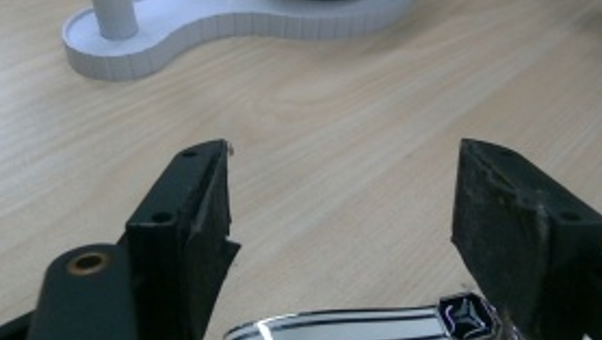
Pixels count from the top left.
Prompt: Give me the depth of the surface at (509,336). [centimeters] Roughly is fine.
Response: 15

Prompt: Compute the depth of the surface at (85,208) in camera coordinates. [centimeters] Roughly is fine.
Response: 18

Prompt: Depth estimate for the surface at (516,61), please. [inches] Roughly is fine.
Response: 11

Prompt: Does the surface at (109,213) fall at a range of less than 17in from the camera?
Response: yes

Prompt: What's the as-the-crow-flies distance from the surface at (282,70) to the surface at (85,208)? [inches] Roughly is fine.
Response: 5

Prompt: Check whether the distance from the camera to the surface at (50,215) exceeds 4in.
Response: yes

